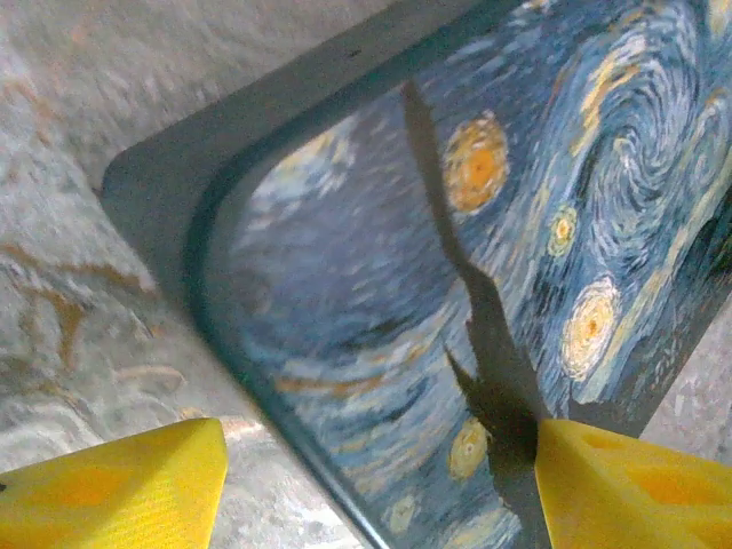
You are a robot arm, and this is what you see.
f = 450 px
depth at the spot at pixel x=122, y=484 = 0.067 metres.
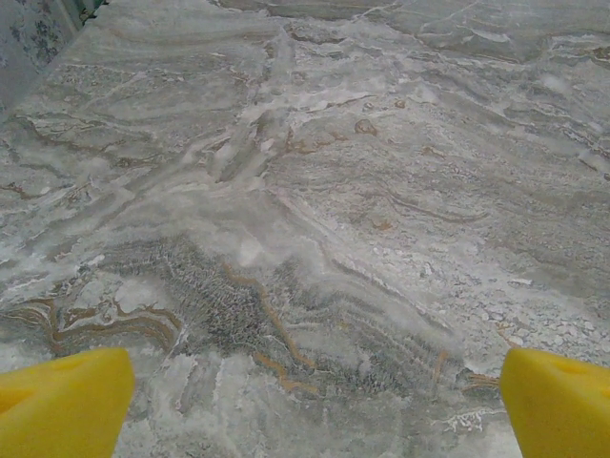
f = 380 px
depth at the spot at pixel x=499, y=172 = 0.206 metres.
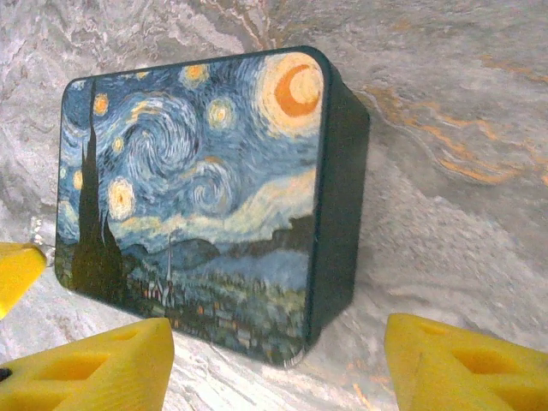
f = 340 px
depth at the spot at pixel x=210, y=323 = 0.150 metres.
